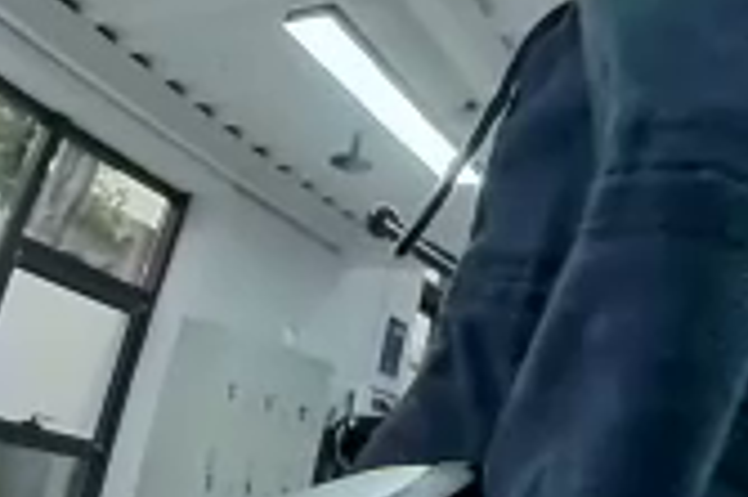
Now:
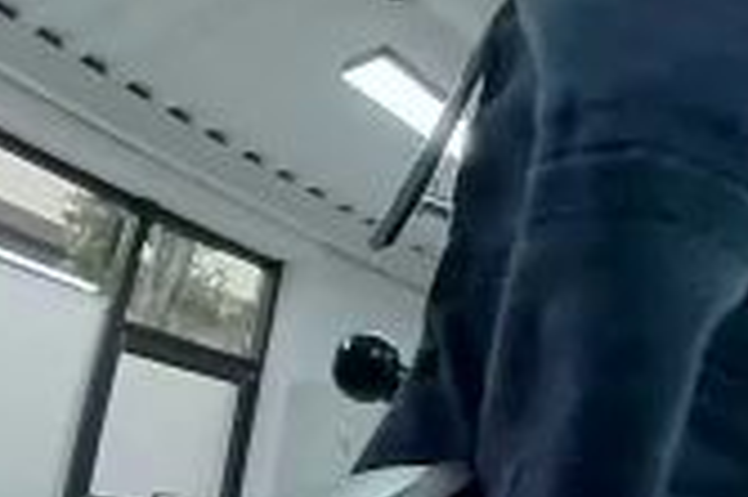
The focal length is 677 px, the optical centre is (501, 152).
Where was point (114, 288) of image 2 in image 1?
[16, 199]
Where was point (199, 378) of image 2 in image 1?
[90, 302]
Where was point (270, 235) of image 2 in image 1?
[182, 166]
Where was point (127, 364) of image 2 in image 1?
[19, 280]
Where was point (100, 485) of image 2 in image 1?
out of view
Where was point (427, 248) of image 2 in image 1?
[340, 204]
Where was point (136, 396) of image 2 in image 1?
[24, 313]
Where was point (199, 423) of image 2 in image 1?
[85, 347]
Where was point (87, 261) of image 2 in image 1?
out of view
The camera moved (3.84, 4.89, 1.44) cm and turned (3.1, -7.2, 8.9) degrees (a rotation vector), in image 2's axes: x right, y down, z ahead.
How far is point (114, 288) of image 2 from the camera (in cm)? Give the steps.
Same point in image 1: (16, 199)
Lens distortion: too large to triangulate
Depth ≈ 300.3 cm
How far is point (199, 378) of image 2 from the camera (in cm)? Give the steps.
Same point in image 1: (90, 302)
Lens distortion: too large to triangulate
Depth ≈ 326.9 cm
